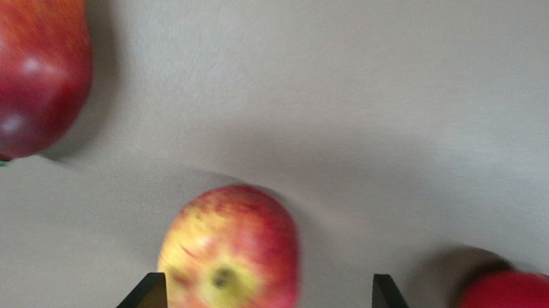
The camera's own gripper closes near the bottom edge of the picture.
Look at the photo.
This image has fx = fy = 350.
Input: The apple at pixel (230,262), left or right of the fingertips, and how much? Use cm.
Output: 1.6 left
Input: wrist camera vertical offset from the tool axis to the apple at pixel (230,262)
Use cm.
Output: 2.0 up
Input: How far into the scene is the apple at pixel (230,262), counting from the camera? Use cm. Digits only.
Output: 15.0
